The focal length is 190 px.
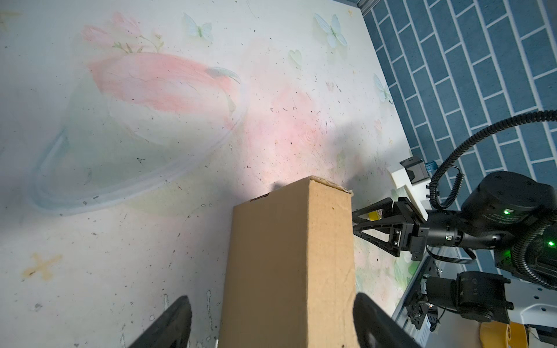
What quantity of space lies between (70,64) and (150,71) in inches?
2.82

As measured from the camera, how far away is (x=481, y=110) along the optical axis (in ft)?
1.802

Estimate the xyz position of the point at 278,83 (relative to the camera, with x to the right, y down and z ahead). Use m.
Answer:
(0.013, -0.183, 0.361)

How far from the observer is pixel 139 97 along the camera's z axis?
0.232 metres

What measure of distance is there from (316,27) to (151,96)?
420 millimetres

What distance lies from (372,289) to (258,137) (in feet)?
1.203

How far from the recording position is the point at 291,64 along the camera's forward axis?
390 mm

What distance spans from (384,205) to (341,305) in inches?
11.41

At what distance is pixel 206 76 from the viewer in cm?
28.4

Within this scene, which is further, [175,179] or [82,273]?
[175,179]

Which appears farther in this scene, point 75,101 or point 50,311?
point 75,101

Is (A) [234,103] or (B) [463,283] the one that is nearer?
(A) [234,103]

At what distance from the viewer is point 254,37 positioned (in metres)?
0.348

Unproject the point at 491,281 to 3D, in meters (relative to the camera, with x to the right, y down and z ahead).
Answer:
(0.447, 0.171, 0.394)

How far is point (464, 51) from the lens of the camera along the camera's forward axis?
1.764 ft

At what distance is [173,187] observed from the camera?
9.23 inches

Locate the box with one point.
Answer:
[289,256]

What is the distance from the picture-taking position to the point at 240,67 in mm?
321
